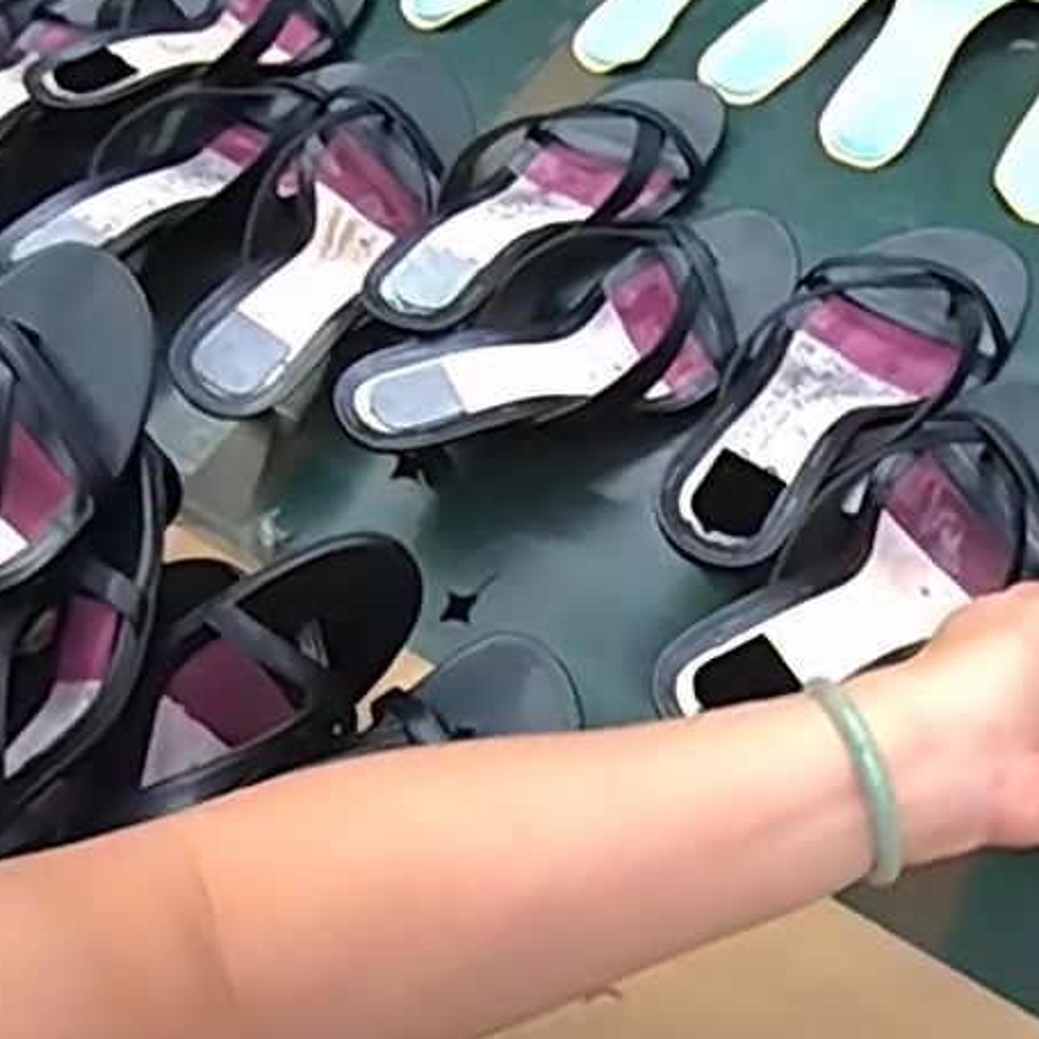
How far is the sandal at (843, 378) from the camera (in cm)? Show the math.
Edge pixels: (663, 532), (1010, 246)
True size ≈ 19.6 cm
Size in pixels = √((1010 − 663)² + (532 − 246)²) = 450 px
Focal length ≈ 1310 px
Depth = focal length × true size ÷ size in pixels = 1310 × 19.6 ÷ 450 = 57.1 cm
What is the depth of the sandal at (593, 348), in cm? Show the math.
Edge pixels: (346, 369), (787, 298)
True size ≈ 20.3 cm
Size in pixels = √((787 − 346)² + (369 − 298)²) = 447 px
Depth = focal length × true size ÷ size in pixels = 1310 × 20.3 ÷ 447 = 59.5 cm
